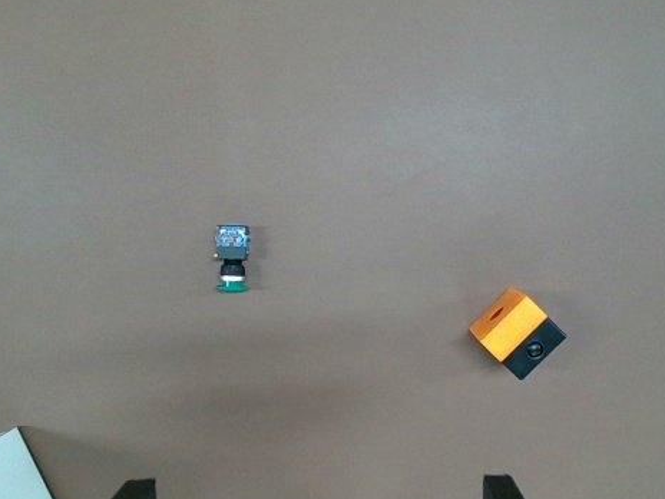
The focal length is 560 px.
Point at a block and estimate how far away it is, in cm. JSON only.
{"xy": [515, 329], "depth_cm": 60.3}
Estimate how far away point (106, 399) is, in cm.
70.1
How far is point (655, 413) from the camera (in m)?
0.689
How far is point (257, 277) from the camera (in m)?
0.679
